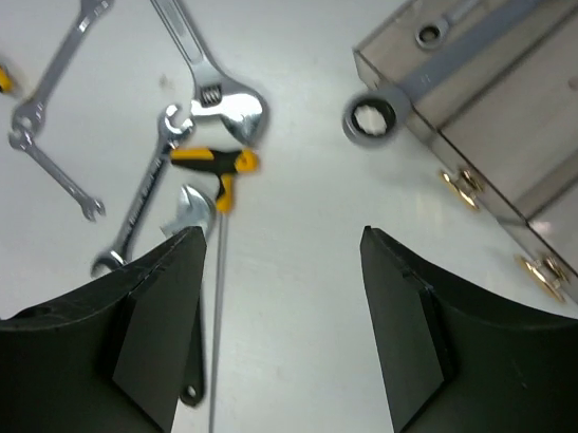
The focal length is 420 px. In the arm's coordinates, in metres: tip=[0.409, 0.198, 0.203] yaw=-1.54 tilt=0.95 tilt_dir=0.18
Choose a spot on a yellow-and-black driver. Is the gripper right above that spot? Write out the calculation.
Yellow-and-black driver: at (216, 164)
Going straight down, the gripper lands at: (335, 222)
Error right in the image ≈ -0.100 m
Error up in the image ≈ 0.049 m
Image right, in the arm's axes = (cos(yaw), sin(yaw)) = (cos(-1.54), sin(-1.54)) = (0.031, -1.000)
Image up, in the arm's axes = (-sin(yaw), cos(yaw)) = (1.000, 0.031)
Move = error right × image right + error up × image up = -0.100 × (0.031, -1.000) + 0.049 × (1.000, 0.031) = (0.046, 0.102) m
Target = tip + move = (0.409, 0.198) + (0.046, 0.102) = (0.455, 0.300) m
Length of the move = √(0.046² + 0.102²) = 0.112 m
Lined up (within 0.02 m)? 0.112 ≥ 0.02, so no
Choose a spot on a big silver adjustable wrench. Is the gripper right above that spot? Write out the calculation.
Big silver adjustable wrench: at (194, 63)
Going straight down, the gripper lands at: (335, 222)
Error right in the image ≈ -0.124 m
Error up in the image ≈ 0.142 m
Image right, in the arm's axes = (cos(yaw), sin(yaw)) = (cos(-1.54), sin(-1.54)) = (0.031, -1.000)
Image up, in the arm's axes = (-sin(yaw), cos(yaw)) = (1.000, 0.031)
Move = error right × image right + error up × image up = -0.124 × (0.031, -1.000) + 0.142 × (1.000, 0.031) = (0.138, 0.128) m
Target = tip + move = (0.409, 0.198) + (0.138, 0.128) = (0.547, 0.326) m
Length of the move = √(0.138² + 0.128²) = 0.188 m
Lined up (within 0.02 m)? 0.188 ≥ 0.02, so no
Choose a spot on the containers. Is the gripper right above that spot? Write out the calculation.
Containers: at (538, 106)
Going straight down, the gripper lands at: (335, 222)
Error right in the image ≈ 0.155 m
Error up in the image ≈ 0.087 m
Image right, in the arm's axes = (cos(yaw), sin(yaw)) = (cos(-1.54), sin(-1.54)) = (0.031, -1.000)
Image up, in the arm's axes = (-sin(yaw), cos(yaw)) = (1.000, 0.031)
Move = error right × image right + error up × image up = 0.155 × (0.031, -1.000) + 0.087 × (1.000, 0.031) = (0.092, -0.152) m
Target = tip + move = (0.409, 0.198) + (0.092, -0.152) = (0.501, 0.046) m
Length of the move = √(0.092² + (-0.152)²) = 0.178 m
Lined up (within 0.02 m)? 0.178 ≥ 0.02, so no
